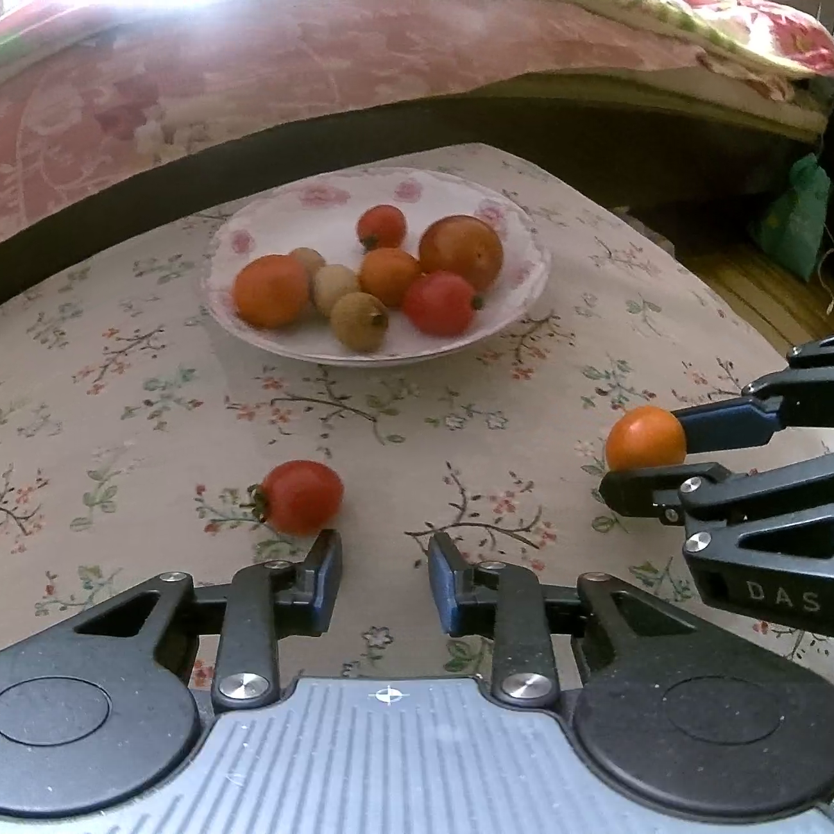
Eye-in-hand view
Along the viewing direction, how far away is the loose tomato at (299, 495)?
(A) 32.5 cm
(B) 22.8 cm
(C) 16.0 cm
(C) 16.0 cm
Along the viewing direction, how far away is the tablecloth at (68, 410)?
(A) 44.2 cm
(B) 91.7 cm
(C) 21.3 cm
(C) 21.3 cm
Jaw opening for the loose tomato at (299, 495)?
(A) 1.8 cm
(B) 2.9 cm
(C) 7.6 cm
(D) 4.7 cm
(B) 2.9 cm
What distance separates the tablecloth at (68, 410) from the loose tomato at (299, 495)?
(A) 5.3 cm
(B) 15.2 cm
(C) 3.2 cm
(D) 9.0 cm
(B) 15.2 cm
